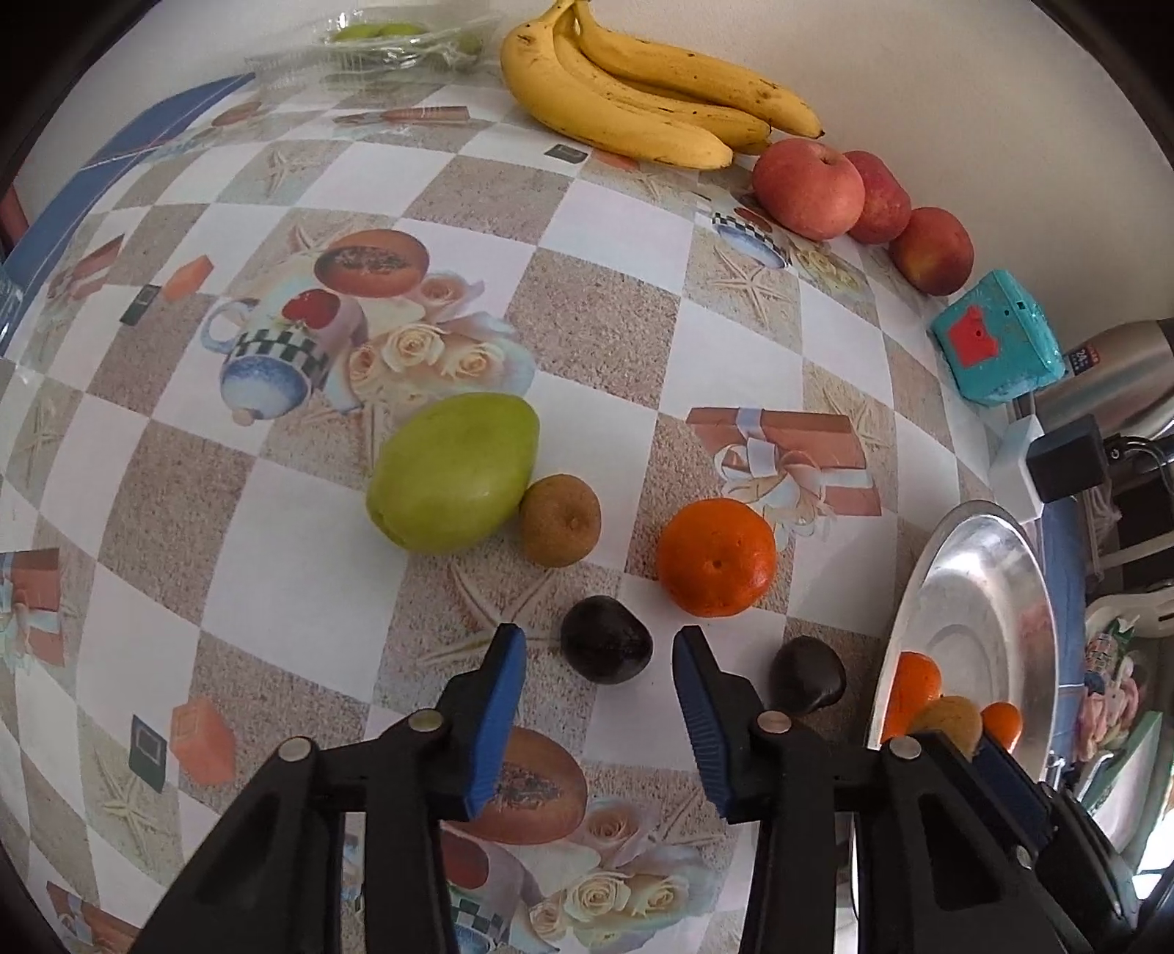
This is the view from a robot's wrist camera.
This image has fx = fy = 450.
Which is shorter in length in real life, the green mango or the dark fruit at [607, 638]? dark fruit
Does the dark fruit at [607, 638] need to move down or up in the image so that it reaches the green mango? up
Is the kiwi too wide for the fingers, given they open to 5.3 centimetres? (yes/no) no
